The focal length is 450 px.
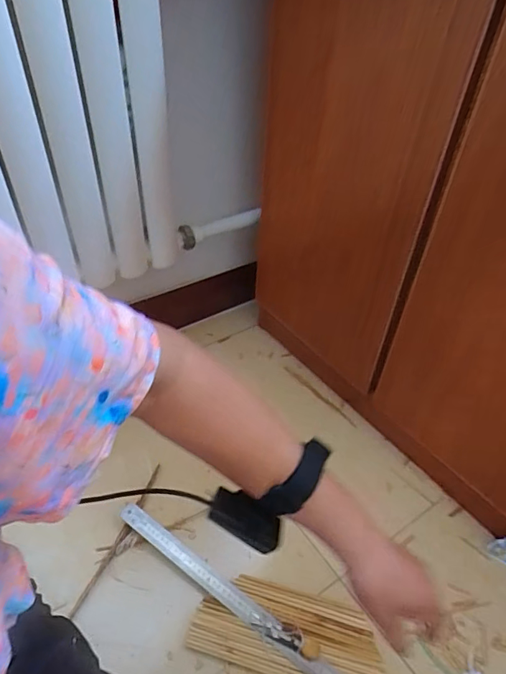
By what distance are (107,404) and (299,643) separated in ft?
1.76

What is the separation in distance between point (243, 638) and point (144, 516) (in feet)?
0.78

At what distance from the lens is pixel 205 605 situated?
64.1 centimetres

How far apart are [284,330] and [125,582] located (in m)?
0.62

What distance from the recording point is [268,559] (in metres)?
0.71

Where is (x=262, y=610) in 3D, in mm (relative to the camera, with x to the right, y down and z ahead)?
(14, 404, 640)

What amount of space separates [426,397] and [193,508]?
1.459 ft

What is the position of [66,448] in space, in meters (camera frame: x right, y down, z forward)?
(-0.111, 0.067, 0.257)

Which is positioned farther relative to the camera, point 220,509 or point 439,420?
point 439,420

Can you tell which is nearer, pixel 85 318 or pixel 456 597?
pixel 85 318

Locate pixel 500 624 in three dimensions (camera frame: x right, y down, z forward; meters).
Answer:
(0.372, 0.436, 0.670)

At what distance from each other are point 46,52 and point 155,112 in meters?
0.20

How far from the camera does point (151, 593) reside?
66.4 centimetres

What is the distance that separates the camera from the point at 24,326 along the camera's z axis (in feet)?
0.66

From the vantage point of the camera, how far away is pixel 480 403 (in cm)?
69.1

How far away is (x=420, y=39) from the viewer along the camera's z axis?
705 mm

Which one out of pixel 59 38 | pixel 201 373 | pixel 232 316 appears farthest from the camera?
pixel 232 316

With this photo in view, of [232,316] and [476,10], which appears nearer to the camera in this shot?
[476,10]

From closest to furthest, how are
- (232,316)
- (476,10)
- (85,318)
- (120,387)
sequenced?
(85,318) < (120,387) < (476,10) < (232,316)

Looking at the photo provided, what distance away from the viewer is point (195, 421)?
0.34 meters

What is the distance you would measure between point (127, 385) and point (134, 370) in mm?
11

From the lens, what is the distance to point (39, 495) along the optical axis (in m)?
0.26

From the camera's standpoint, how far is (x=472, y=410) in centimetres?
70.3
